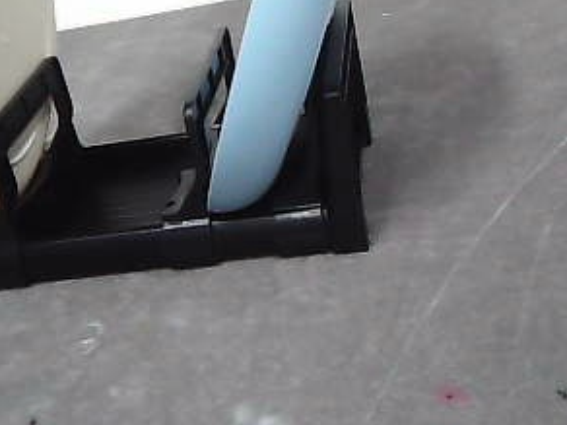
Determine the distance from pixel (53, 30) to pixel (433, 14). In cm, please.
28.6
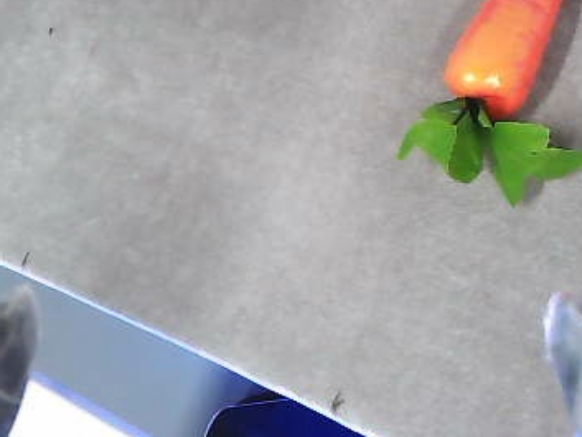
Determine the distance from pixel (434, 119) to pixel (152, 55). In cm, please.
21.0
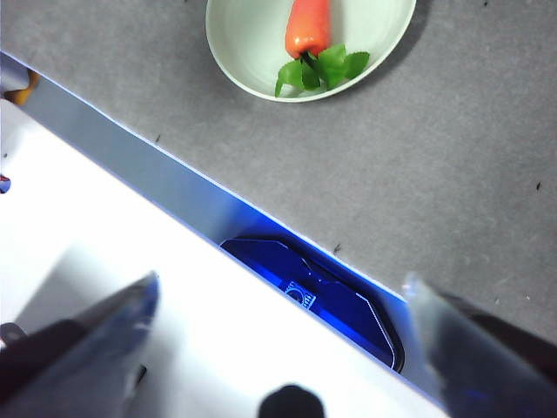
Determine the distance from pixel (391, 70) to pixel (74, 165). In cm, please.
34.7
